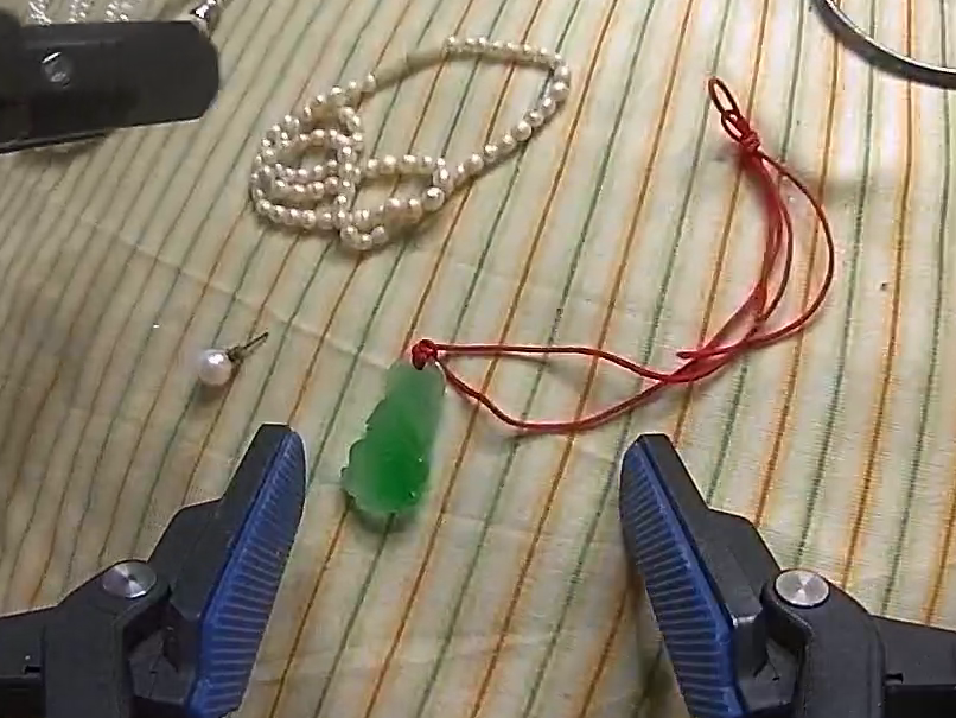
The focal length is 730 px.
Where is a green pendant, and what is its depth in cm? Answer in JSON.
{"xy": [397, 450], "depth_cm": 13.5}
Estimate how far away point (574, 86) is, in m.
0.16
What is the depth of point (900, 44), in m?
0.14
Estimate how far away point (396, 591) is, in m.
0.13
